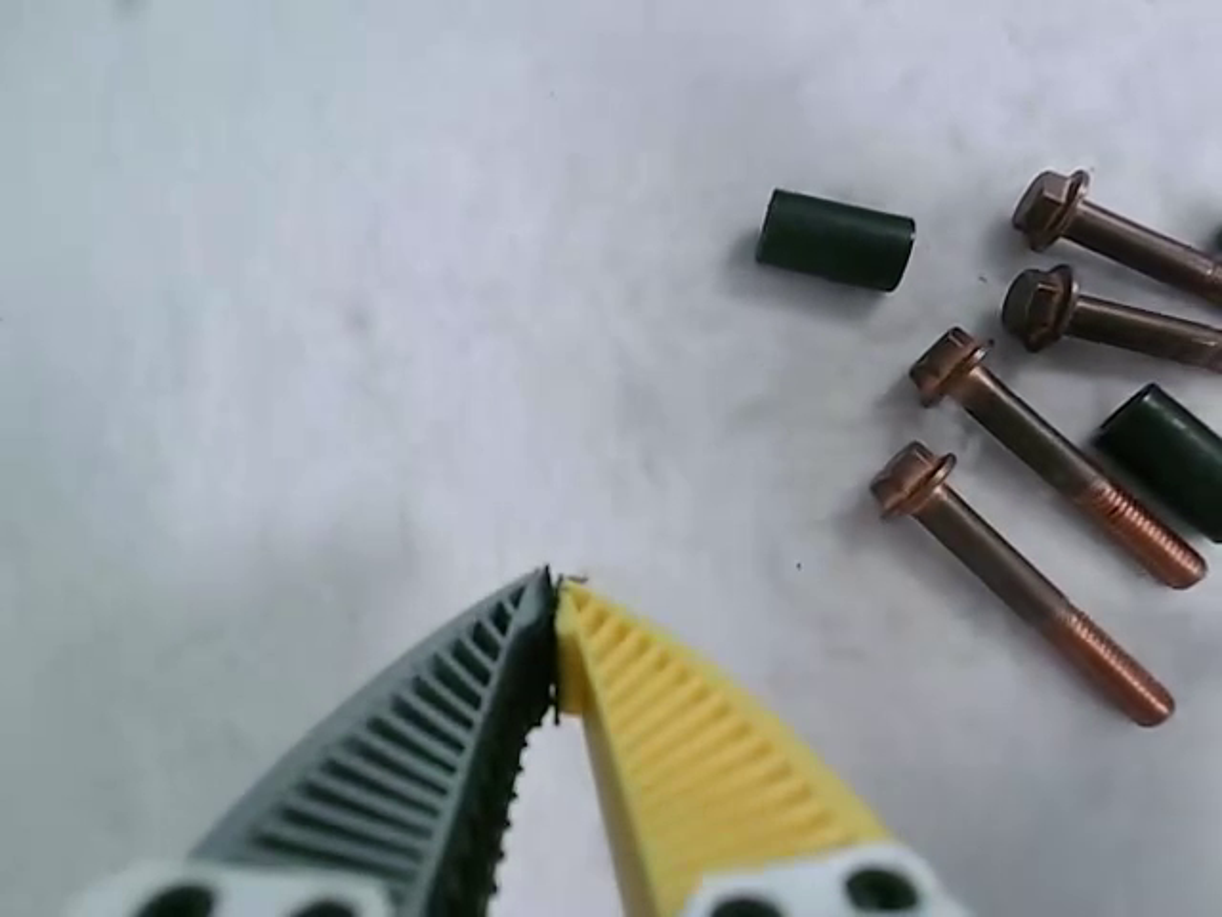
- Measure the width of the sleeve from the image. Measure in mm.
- 16 mm
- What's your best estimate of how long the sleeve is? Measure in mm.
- 31 mm
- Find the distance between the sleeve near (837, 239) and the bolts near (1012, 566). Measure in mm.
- 75 mm
